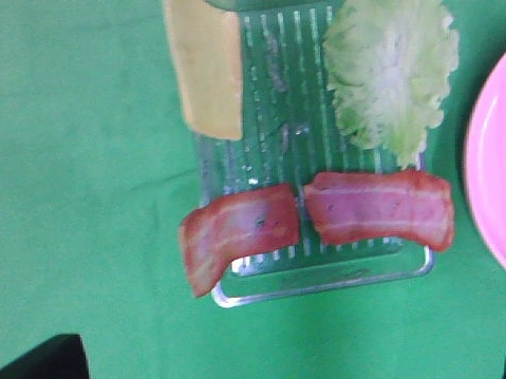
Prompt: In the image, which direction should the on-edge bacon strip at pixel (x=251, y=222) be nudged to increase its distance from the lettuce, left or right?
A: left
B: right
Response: A

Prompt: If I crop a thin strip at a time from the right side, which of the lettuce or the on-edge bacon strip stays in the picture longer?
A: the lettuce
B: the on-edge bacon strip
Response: B

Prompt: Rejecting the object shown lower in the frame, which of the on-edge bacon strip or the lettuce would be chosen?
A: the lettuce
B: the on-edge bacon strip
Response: A

